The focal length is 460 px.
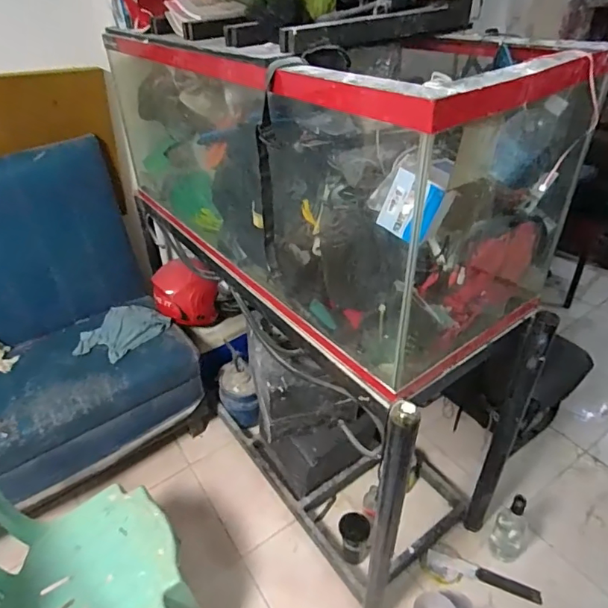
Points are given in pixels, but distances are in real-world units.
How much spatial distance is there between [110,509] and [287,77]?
44.50 inches

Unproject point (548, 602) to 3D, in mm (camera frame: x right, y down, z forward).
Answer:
(677, 831, 1403)

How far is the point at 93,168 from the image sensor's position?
5.321ft

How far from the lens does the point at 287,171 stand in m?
0.842

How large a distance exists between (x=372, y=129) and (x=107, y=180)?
121.7cm

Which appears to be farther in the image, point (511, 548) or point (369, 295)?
point (511, 548)

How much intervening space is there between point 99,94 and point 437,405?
5.509ft

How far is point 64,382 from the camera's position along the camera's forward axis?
153.7 centimetres

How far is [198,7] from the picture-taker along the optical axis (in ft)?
3.572

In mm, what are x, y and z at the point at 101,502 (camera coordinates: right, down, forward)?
(-547, 531, 1231)

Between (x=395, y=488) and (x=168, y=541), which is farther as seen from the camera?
(x=168, y=541)

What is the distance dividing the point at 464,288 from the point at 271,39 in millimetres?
593

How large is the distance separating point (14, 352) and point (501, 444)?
1626mm

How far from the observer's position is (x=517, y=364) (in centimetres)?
116.2

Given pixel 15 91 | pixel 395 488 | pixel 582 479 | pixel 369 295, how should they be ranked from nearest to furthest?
1. pixel 369 295
2. pixel 395 488
3. pixel 15 91
4. pixel 582 479

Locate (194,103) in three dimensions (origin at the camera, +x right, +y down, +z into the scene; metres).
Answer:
(-0.264, -0.480, 1.061)

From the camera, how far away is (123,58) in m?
1.268

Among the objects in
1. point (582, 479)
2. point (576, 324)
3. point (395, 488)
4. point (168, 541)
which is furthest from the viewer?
point (576, 324)

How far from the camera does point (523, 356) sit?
44.56 inches

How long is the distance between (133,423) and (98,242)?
2.331 ft

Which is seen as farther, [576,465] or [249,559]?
[576,465]

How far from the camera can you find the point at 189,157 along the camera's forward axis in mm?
1193

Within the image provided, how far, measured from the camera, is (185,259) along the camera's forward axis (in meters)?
1.513
